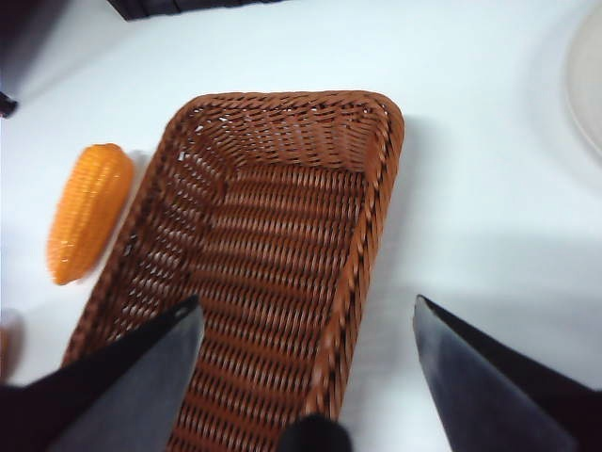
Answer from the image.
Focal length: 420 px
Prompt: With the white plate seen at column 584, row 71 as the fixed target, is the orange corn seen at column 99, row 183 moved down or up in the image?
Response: up

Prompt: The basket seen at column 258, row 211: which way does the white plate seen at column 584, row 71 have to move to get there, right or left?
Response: left

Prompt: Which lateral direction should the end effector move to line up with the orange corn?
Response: left

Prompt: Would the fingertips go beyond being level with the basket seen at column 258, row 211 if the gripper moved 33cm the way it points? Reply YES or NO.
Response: YES

